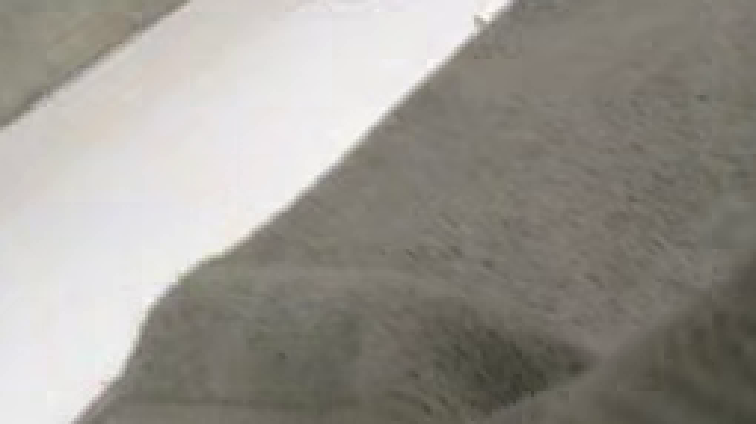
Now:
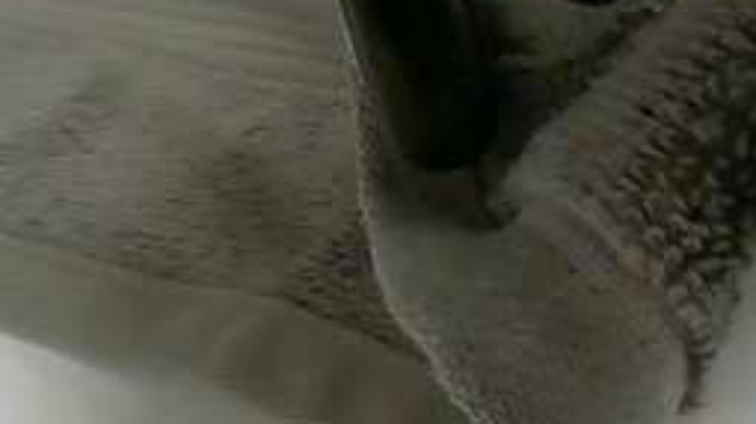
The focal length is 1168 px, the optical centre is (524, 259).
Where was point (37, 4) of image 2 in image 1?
out of view
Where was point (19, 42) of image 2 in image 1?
out of view
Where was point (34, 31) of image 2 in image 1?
out of view
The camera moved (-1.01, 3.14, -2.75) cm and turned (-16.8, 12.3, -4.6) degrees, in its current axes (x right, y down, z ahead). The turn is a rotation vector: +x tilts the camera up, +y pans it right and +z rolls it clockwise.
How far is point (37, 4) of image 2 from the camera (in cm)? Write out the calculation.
In image 1: out of view, so can't triangulate
Depth by eye ≈ 27.1 cm
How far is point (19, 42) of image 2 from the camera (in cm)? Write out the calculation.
In image 1: out of view, so can't triangulate
Depth by eye ≈ 26.5 cm
